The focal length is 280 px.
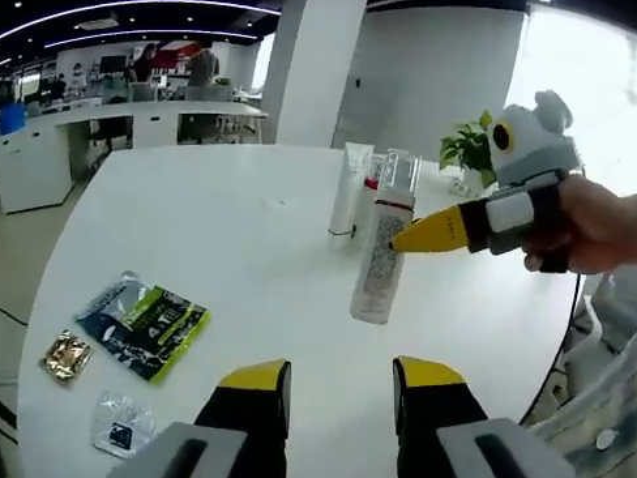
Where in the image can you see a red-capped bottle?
(370, 190)

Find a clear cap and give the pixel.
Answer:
[398,174]

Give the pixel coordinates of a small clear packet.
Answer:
(123, 421)

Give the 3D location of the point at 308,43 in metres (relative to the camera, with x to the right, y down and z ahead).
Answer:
(-0.131, -1.931, 2.238)

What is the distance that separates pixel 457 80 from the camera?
217.9cm

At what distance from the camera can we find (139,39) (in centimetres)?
364.3

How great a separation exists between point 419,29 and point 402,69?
0.58 metres

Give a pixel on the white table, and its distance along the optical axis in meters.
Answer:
(208,231), 0.447 meters

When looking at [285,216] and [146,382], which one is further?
[285,216]

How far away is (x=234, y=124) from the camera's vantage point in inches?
120.39

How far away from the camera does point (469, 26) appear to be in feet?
6.16

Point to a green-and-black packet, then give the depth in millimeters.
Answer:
(149, 323), 260 millimeters

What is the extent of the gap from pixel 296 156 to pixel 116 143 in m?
2.81

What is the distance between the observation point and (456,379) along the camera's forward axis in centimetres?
8.5

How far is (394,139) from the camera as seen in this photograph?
293.5cm

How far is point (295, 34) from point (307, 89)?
616 millimetres

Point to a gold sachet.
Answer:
[67,355]

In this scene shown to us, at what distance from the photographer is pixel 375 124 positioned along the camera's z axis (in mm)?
3125

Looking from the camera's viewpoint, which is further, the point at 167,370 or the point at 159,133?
the point at 159,133

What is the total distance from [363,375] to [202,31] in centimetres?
641.5

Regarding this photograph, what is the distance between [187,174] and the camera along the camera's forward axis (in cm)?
65.7

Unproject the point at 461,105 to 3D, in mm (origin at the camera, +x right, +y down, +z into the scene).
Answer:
(1389, -1323, 2216)

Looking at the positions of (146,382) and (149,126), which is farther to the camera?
(149,126)
